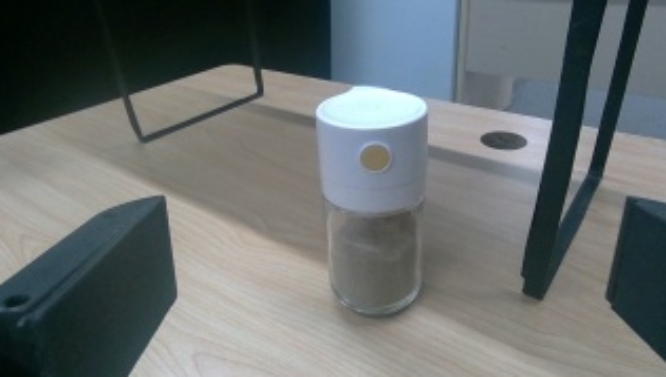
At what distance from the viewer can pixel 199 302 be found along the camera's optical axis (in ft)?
1.17

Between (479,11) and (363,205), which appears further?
(479,11)

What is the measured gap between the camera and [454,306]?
0.33 meters

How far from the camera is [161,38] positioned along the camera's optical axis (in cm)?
116.0

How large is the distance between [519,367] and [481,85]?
1911mm

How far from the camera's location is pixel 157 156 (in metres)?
0.62

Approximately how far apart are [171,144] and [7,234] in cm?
24.3

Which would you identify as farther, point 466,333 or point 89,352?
point 466,333

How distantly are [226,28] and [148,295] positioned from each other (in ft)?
4.38

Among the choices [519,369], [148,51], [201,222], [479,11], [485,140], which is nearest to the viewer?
[519,369]

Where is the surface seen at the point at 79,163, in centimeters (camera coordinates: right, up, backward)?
(-33.6, 3.4, -61.8)

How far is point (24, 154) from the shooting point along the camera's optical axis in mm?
649

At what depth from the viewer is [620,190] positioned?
450 mm

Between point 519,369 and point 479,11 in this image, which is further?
point 479,11

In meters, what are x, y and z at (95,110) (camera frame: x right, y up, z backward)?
(-0.417, 0.138, -0.819)

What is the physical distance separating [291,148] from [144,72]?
705 mm

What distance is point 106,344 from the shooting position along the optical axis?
7.2cm

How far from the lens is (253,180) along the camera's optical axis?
1.772 feet

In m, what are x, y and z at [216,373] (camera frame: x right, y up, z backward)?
(-0.074, -0.118, -0.296)

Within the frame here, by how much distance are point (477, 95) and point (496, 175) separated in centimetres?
162.2

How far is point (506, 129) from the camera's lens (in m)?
0.62

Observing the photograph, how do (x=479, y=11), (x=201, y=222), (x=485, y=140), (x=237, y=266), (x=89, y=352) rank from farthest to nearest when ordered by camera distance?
1. (x=479, y=11)
2. (x=485, y=140)
3. (x=201, y=222)
4. (x=237, y=266)
5. (x=89, y=352)

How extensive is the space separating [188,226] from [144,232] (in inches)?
15.44
